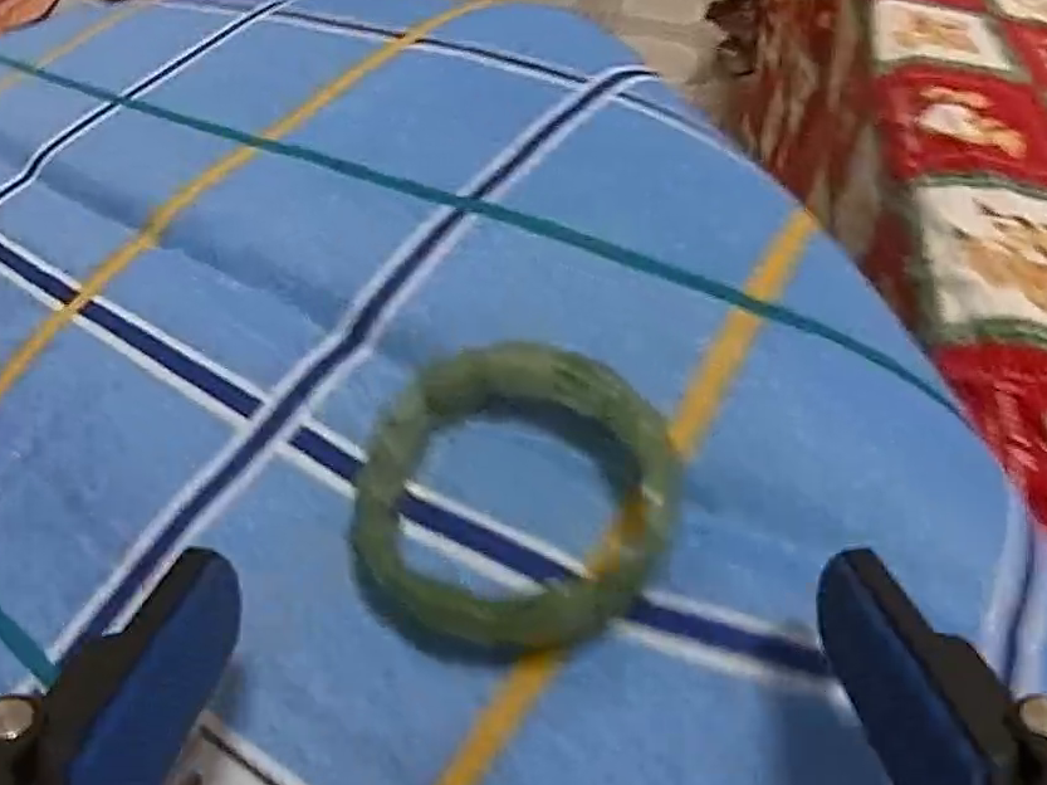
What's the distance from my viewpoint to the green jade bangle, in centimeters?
16.0 cm.
